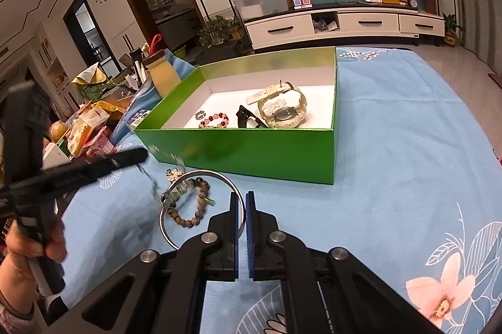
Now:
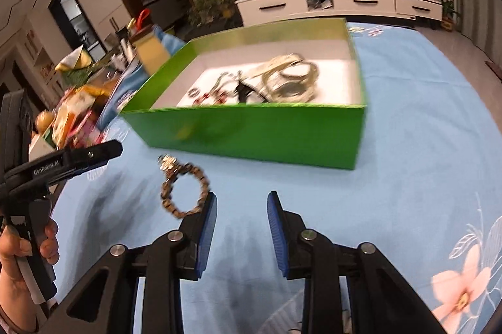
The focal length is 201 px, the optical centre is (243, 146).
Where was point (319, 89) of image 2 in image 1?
[308, 114]
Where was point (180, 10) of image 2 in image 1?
[192, 30]
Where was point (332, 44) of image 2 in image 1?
[325, 71]
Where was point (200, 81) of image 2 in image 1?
[206, 104]
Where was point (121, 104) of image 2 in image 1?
[134, 122]
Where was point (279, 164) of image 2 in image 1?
[269, 179]
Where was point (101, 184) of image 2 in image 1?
[113, 193]
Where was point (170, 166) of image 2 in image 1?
[176, 179]
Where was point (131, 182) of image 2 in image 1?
[140, 192]
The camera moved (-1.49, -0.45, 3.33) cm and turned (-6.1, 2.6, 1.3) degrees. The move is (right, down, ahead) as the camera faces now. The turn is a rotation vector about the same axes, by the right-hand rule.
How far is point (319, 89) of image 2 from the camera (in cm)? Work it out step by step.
In image 1: (308, 114)
Lens distortion: too large to triangulate
Estimated depth: about 24.2 cm
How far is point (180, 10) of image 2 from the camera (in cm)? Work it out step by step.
In image 1: (192, 30)
Lens distortion: too large to triangulate
Estimated depth: about 294.8 cm
